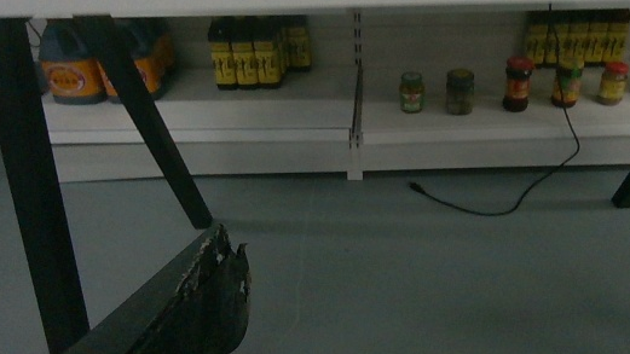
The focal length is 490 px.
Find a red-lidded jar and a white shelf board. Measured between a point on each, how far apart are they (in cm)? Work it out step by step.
Red-lidded jar: pixel (518, 65), depth ≈ 122.9 cm
White shelf board: pixel (311, 109), depth ≈ 129.3 cm
Offset across the image ≈ 54.3 cm
Depth offset = 129.3 - 122.9 = 6.4 cm
Total distance = sqrt(offset across the image^2 + depth offset^2) = sqrt(54.3^2 + 6.4^2) = 54.7 cm
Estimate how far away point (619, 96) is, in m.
1.302
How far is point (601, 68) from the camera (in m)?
1.525
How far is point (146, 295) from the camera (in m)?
0.077
